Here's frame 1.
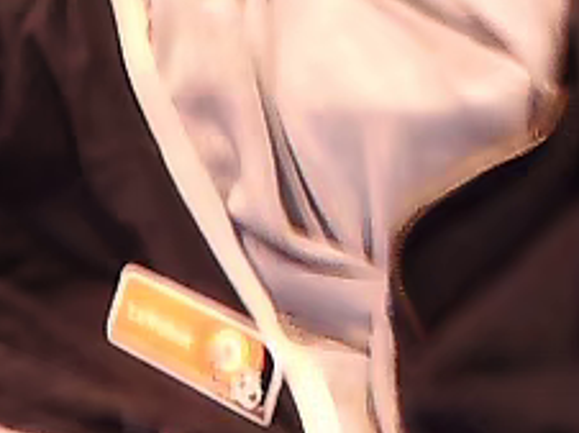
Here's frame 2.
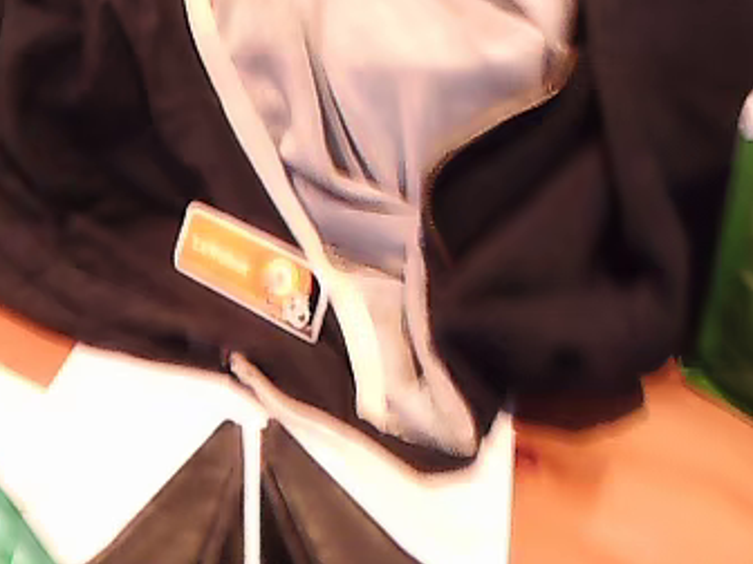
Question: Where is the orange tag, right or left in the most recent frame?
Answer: left

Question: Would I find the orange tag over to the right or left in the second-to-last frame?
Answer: left

